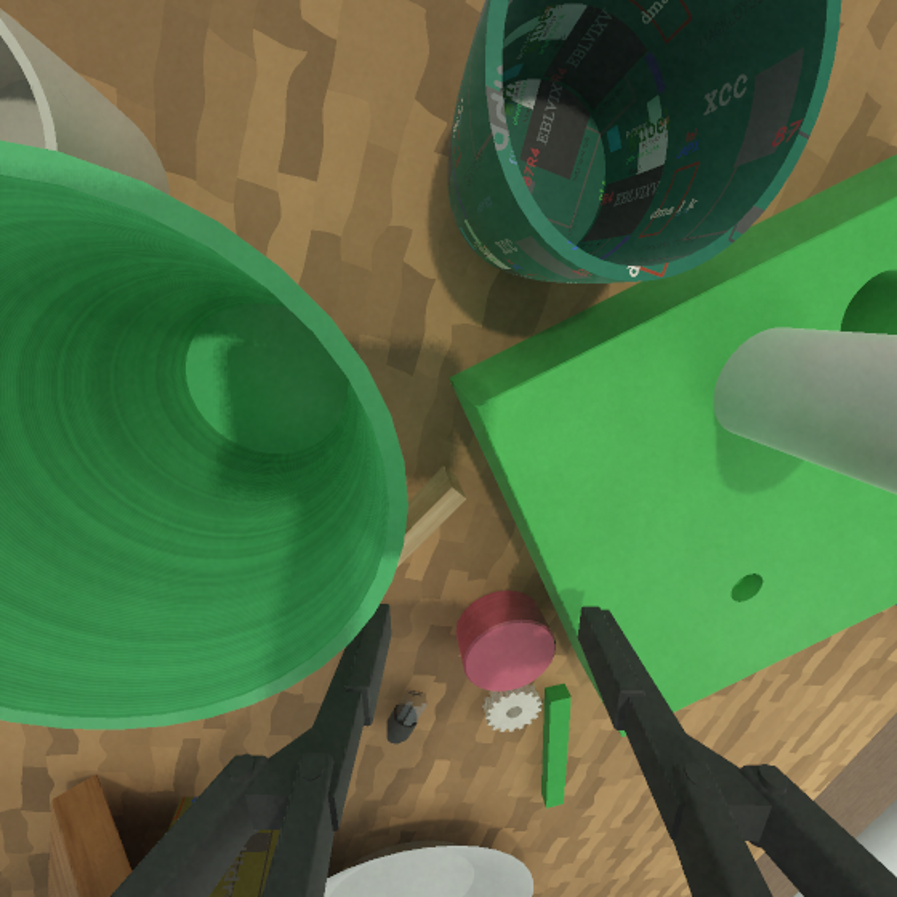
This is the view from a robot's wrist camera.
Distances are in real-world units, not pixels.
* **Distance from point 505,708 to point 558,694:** 34 mm
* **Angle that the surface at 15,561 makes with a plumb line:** 8 deg
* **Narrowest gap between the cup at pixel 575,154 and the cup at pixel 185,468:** 42 mm
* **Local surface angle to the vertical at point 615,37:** 5 deg
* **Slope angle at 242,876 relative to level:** 90 deg
